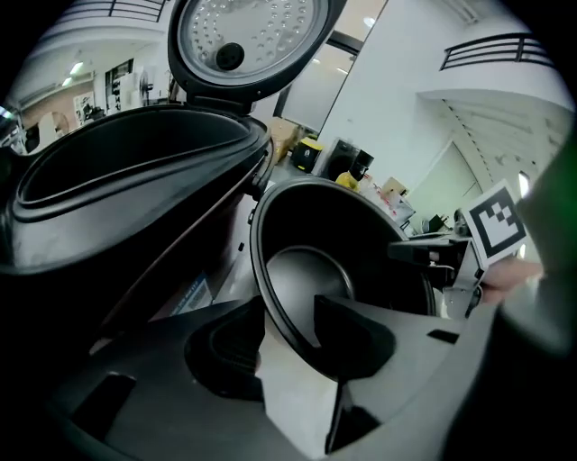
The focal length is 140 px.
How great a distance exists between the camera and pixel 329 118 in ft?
6.439

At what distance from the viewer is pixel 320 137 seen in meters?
2.222

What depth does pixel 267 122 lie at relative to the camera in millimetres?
2394

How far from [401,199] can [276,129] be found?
270.2cm

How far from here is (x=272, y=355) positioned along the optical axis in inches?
5.77

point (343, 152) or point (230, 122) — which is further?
point (343, 152)

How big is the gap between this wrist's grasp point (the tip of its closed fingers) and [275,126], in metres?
2.739

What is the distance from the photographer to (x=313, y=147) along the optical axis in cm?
210.4

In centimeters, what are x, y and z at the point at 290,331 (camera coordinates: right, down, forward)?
(0.1, 6.3, 7.2)

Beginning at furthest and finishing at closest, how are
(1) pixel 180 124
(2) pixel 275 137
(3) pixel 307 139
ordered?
(3) pixel 307 139 → (2) pixel 275 137 → (1) pixel 180 124

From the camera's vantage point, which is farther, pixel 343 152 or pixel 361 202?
pixel 343 152

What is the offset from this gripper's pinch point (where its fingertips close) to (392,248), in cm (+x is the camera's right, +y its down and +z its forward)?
(12.4, -2.9, 4.0)

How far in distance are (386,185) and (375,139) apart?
0.986 metres

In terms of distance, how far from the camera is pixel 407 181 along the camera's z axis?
226.2cm

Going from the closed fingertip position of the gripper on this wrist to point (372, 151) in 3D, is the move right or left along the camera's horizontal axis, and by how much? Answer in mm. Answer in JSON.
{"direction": "right", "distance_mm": 1550}

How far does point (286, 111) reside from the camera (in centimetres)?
221.5

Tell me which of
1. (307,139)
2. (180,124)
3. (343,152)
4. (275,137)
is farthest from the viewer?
(307,139)

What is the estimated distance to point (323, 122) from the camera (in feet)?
7.285

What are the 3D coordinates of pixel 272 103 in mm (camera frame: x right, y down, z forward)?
(-334, -2511, 2122)

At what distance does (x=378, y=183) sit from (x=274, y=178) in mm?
2153

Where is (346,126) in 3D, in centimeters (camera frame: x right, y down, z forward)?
(101.0, -184.1, 196.8)

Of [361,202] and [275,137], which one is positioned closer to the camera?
[361,202]

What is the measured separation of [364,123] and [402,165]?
112.1 centimetres

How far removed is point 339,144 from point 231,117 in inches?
78.71

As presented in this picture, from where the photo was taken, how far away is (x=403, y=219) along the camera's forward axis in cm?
225.1

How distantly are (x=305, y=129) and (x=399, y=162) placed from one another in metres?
2.007
